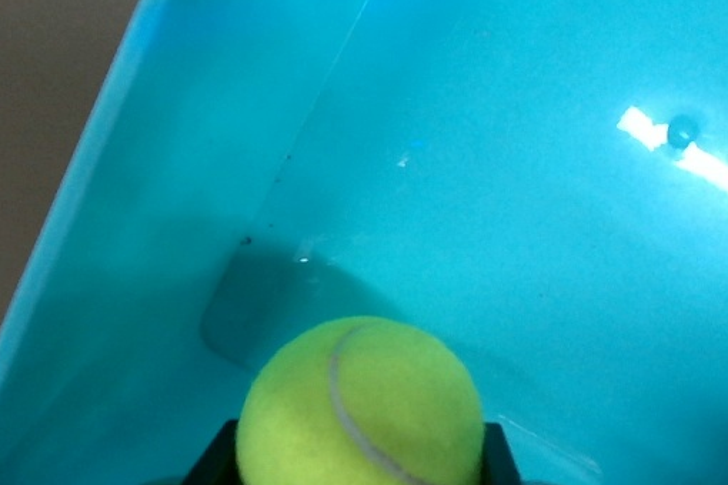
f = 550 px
Point to the ball, then give the depth in centimeters.

(361, 464), 11.2 centimeters

